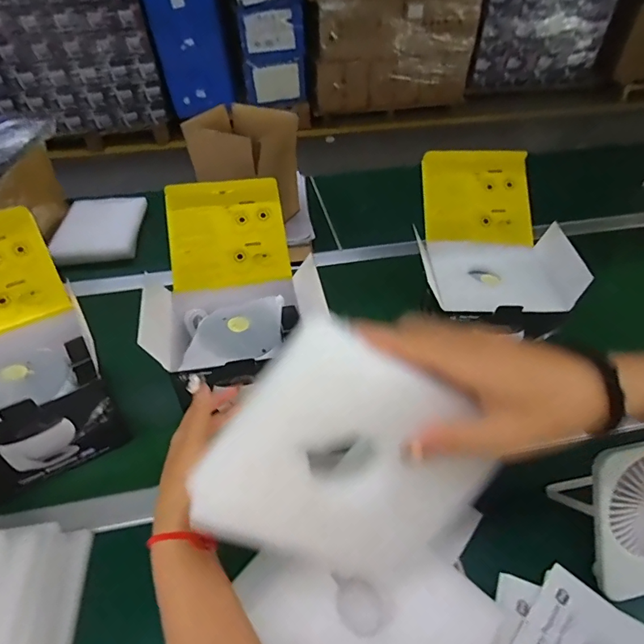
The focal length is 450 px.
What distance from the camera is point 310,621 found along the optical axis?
1.221ft

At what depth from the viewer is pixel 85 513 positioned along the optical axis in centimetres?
54.2

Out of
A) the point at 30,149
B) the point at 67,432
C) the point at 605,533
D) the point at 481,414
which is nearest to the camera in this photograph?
the point at 481,414

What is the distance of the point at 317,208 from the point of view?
1.028 metres

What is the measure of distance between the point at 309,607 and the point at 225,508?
6.47 inches

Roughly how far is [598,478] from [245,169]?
70.5 centimetres

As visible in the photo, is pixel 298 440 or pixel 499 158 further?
pixel 499 158

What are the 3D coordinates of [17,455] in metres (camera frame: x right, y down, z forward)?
(-0.352, 0.154, 0.525)

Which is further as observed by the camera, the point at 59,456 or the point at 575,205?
the point at 575,205

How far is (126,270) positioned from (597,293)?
4.038 feet

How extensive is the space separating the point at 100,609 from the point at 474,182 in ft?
2.503

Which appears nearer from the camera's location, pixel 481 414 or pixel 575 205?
pixel 481 414

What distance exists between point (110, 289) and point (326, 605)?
25.73 inches

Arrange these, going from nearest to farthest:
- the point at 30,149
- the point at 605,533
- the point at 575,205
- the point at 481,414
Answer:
the point at 481,414
the point at 605,533
the point at 30,149
the point at 575,205

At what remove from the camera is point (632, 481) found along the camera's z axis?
452 mm

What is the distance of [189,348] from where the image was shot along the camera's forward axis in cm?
59.0

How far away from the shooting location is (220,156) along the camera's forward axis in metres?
0.838

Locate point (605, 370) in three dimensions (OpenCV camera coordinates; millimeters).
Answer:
(160, 27, 257)

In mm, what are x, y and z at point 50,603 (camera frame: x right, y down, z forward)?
(-264, 274, 442)

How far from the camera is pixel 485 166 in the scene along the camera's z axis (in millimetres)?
734

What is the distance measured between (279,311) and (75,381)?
10.56 inches

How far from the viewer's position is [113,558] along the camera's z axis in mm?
510

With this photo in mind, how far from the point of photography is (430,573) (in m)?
0.405
